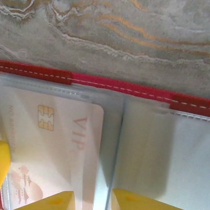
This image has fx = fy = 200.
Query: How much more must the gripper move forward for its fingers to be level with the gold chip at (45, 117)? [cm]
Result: 1.8 cm
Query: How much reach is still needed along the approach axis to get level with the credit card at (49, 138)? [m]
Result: 0.016 m
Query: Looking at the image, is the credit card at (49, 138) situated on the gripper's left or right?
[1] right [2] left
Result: 2
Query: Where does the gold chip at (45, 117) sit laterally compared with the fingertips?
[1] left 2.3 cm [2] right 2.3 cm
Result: 1
